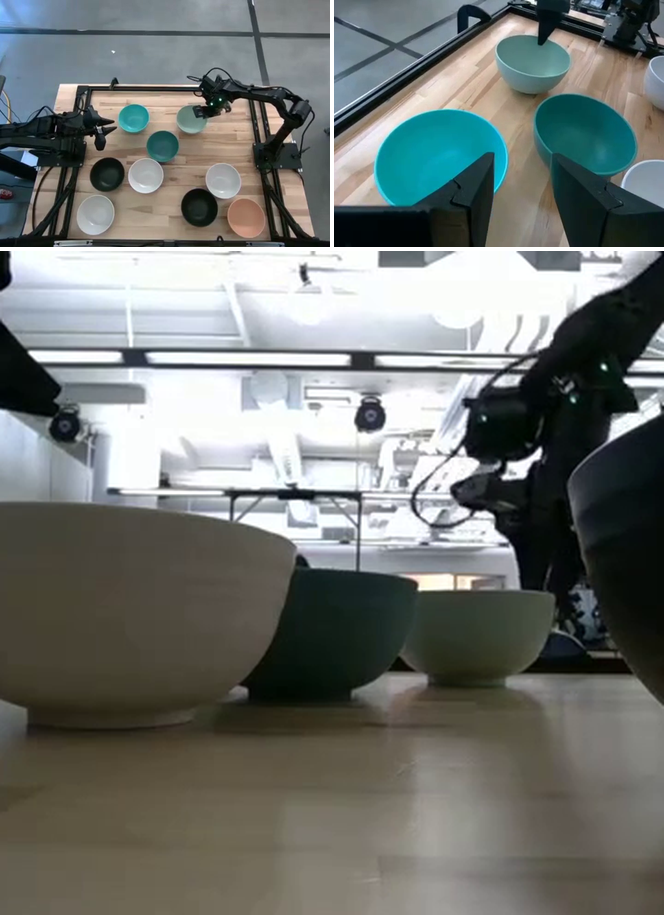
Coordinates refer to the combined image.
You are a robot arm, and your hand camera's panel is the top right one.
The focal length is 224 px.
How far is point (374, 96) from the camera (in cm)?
39.0
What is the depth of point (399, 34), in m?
2.235
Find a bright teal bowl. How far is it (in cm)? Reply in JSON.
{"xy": [441, 164], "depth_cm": 31.6}
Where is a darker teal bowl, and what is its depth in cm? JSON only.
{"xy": [585, 140], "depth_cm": 37.3}
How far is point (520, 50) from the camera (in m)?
0.484
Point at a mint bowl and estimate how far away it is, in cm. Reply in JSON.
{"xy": [532, 63], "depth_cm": 49.3}
